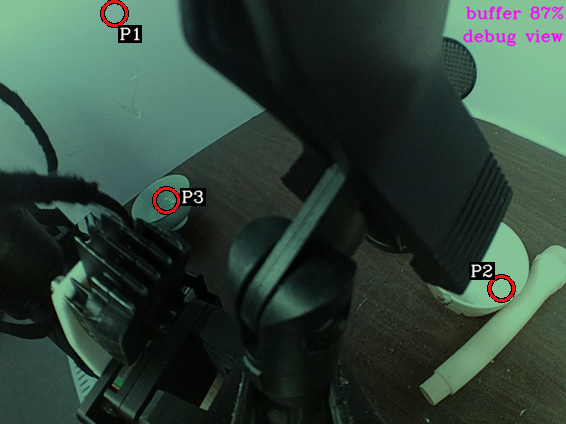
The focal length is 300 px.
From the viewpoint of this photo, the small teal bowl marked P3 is 49.1 centimeters away.
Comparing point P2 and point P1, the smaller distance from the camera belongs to point P2.
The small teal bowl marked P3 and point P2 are 50.5 centimeters apart.
